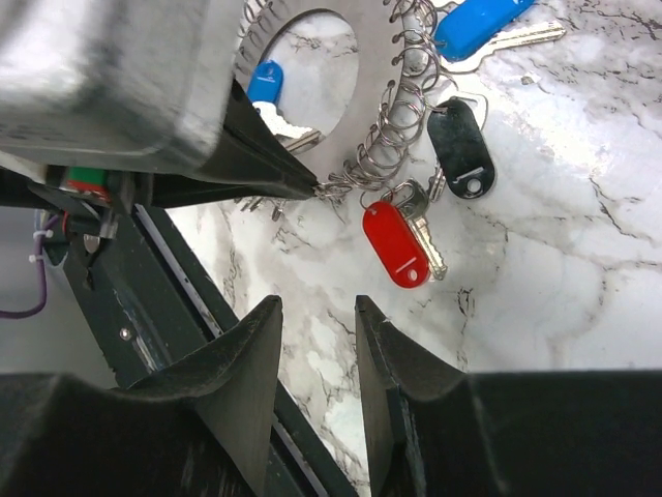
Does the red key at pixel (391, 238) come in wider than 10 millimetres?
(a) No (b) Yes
(b)
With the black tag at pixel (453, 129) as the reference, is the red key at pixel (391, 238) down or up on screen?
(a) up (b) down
(b)
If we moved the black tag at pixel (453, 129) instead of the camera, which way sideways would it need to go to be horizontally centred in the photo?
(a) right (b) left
(b)
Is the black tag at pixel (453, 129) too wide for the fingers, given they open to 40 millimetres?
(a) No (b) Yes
(a)
